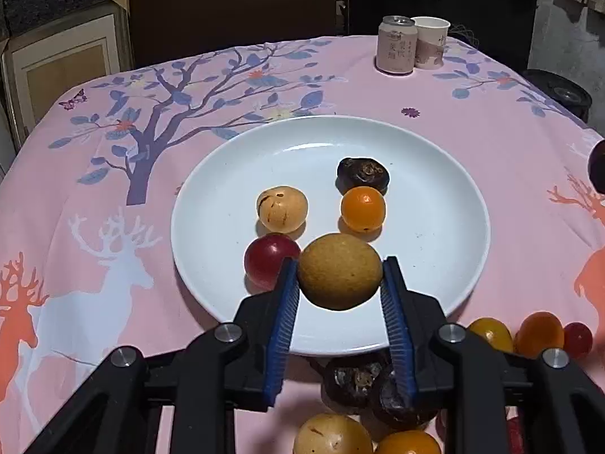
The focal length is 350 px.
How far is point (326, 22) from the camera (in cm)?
131.1
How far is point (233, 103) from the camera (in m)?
0.472
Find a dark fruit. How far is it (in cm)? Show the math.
Location: (263, 258)
Edge pixels: (250, 279), (286, 235)
Apparent span = sqrt((286 - 250)^2 + (279 - 235)^2) = 57 px
Physical span ≈ 3.9 cm
Depth = focal length * physical span / apparent span = 350 * 3.9 / 57 = 23.9 cm
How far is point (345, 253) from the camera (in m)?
0.112
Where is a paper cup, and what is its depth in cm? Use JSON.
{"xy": [432, 27], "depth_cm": 52.8}
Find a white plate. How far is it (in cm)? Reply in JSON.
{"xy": [435, 229], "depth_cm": 28.8}
